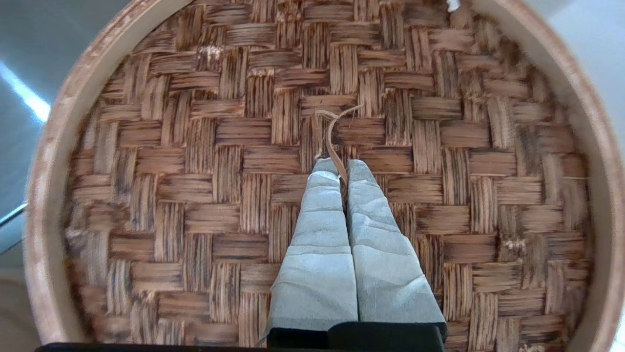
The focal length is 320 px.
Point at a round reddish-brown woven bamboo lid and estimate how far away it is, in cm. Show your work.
Position in the image: (194, 158)
Edges: (71, 166), (586, 178)
Span in pixels = √((586 − 71)² + (178 − 166)²) = 515 px
Physical span ≈ 27.2 cm
Distance = focal length × physical span ÷ span in pixels = 320 × 27.2 ÷ 515 = 16.9 cm
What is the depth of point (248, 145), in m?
0.171
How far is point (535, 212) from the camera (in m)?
0.164
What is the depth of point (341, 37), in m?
0.178
